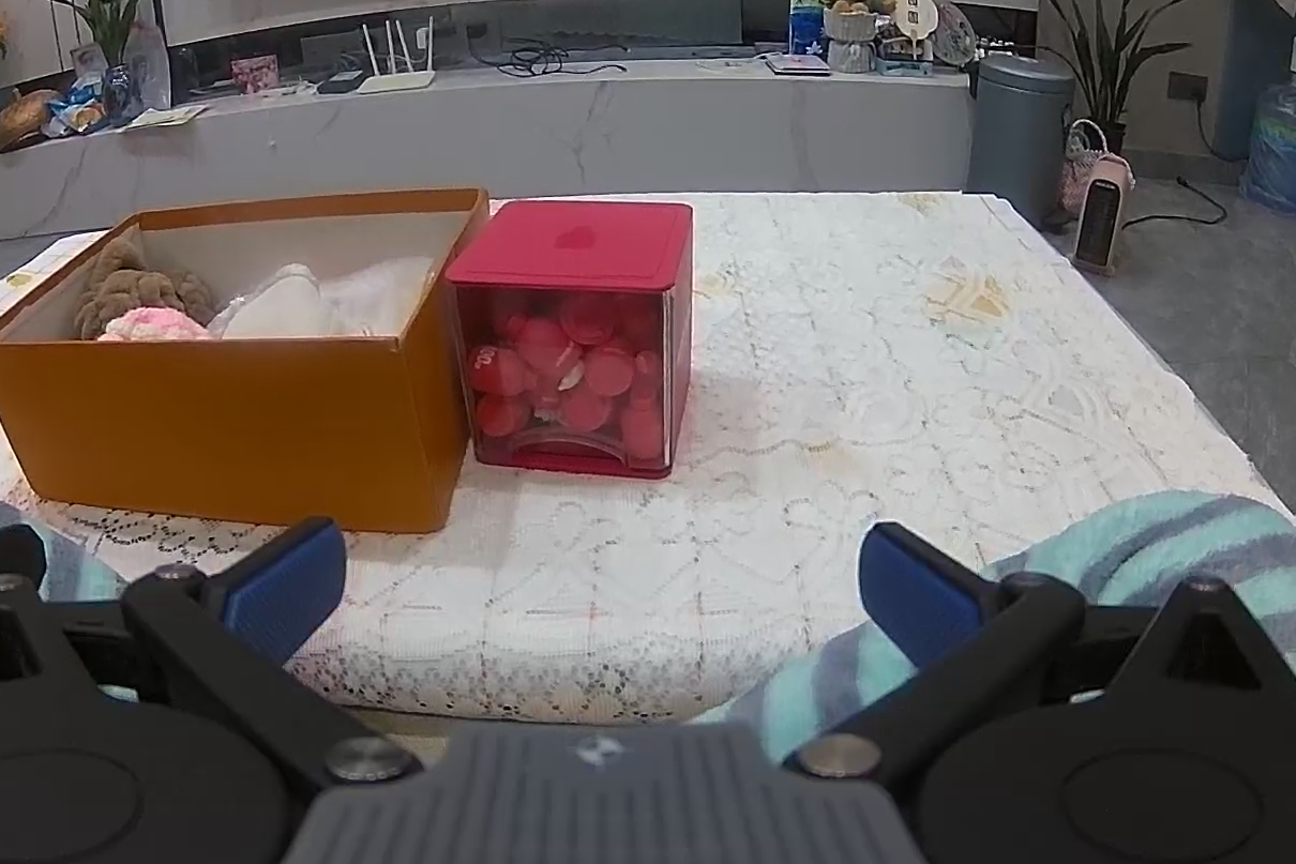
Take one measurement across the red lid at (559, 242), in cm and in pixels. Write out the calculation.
True size ≈ 11.6 cm
Edge pixels: (473, 239), (685, 248)
Size in pixels = √((685 − 473)² + (248 − 239)²) = 212 px
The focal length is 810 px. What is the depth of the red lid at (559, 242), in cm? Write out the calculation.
Depth = focal length × true size / size in pixels = 810 × 11.6 / 212 = 44.3 cm
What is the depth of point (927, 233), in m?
0.72
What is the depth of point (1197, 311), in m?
1.36
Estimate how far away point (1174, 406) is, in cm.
46.0
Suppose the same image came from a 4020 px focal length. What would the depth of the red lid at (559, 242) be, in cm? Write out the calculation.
Depth = focal length × true size / size in pixels = 4020 × 11.6 / 212 = 220.0 cm
